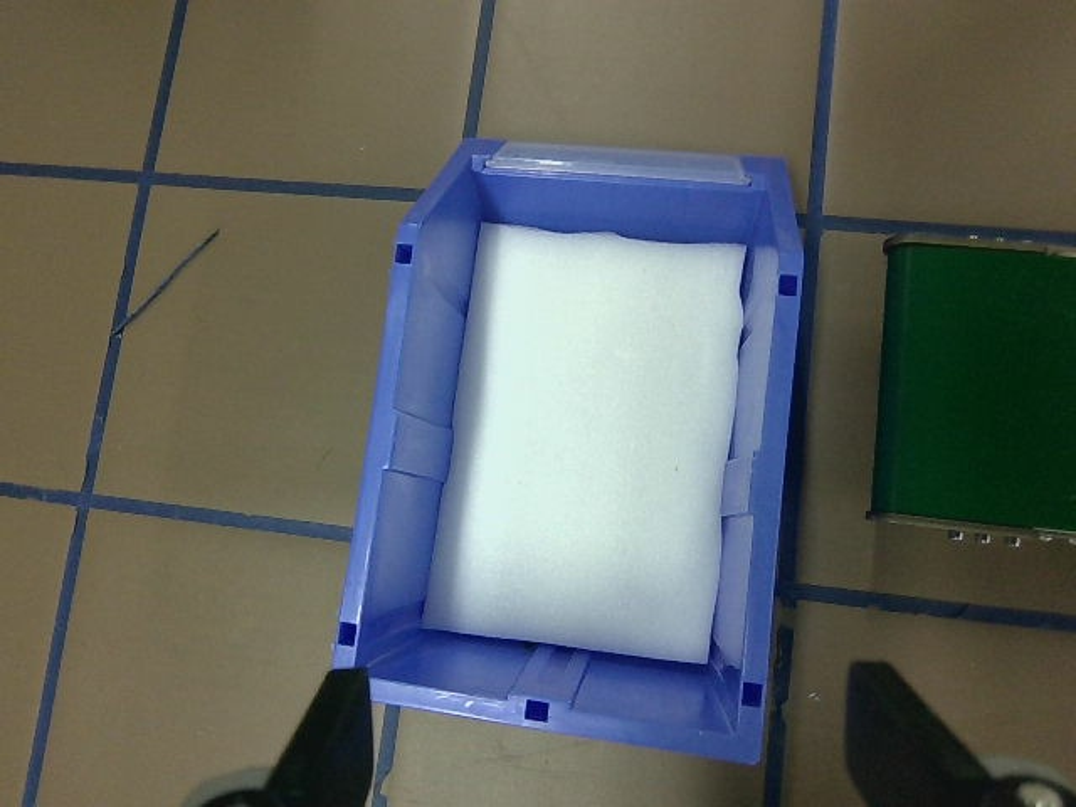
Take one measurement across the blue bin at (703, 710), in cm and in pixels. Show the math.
Actual size ~ 19.9 cm
Edge pixels: (375, 403), (782, 464)
Apparent size = sqrt((782 - 375)**2 + (464 - 403)**2) = 412 px
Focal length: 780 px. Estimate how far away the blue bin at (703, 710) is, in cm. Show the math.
Distance from the camera = focal length * actual size / apparent size = 780 * 19.9 / 412 = 37.7 cm
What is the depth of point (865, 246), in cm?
50.6
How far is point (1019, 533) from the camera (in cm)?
40.7
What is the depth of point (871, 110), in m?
0.518
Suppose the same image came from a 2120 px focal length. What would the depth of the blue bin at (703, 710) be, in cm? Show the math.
Distance from the camera = focal length * actual size / apparent size = 2120 * 19.9 / 412 = 102.4 cm
